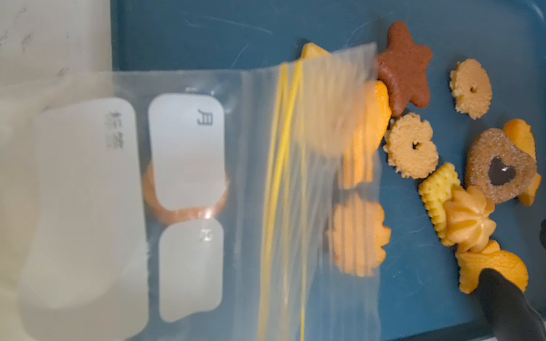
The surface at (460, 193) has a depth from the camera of 22.5cm.
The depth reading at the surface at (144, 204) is 14.4cm.
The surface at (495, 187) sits 23.9cm from the camera.
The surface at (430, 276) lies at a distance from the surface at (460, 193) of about 5.6cm.
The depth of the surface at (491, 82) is 28.2cm.
